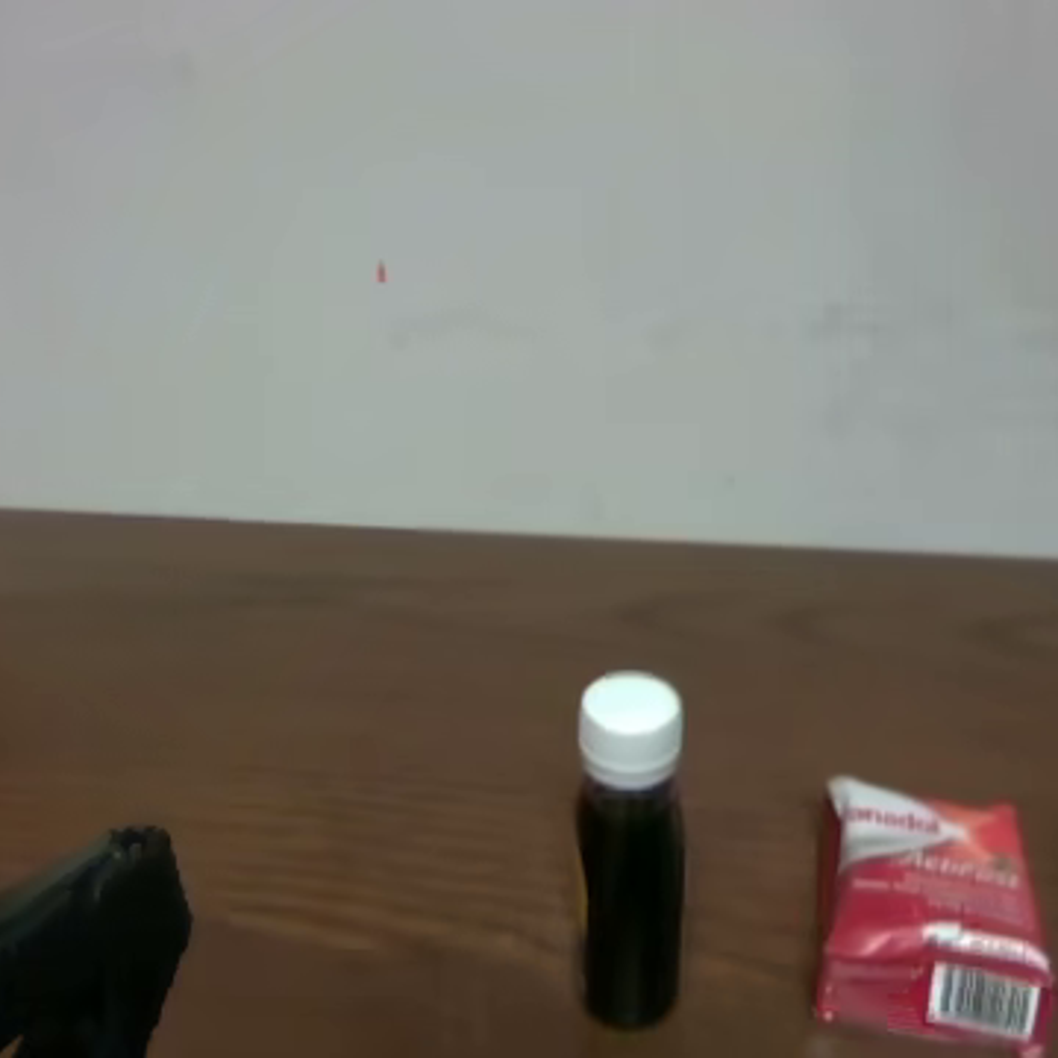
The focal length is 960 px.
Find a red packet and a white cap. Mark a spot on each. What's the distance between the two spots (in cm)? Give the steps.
Red packet: at (936, 959), depth ≈ 29.4 cm
White cap: at (627, 703), depth ≈ 27.2 cm
Difference in the image plane ≈ 12.8 cm
Depth difference = 29.4 − 27.2 = 2.2 cm
Distance = √(difference in the image plane² + depth difference²) = √(12.8² + 2.2²) = 13.0 cm
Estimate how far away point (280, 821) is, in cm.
39.0
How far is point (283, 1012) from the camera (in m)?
0.308
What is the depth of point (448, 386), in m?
0.611
